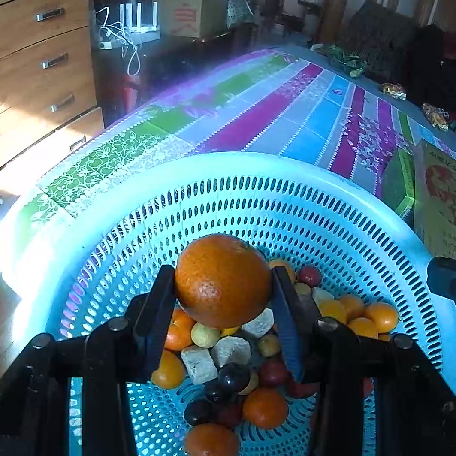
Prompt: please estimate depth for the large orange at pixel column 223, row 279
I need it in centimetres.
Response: The camera is 10 centimetres from the large orange at pixel column 223, row 279.

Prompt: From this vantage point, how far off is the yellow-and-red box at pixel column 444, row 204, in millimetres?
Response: The depth is 277 millimetres.

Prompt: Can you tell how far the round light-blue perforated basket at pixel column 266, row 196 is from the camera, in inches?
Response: Depth: 11 inches.

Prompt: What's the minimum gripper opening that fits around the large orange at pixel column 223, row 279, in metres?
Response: About 0.04 metres across.

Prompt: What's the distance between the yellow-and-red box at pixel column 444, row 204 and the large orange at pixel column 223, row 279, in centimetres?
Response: Roughly 37 centimetres.

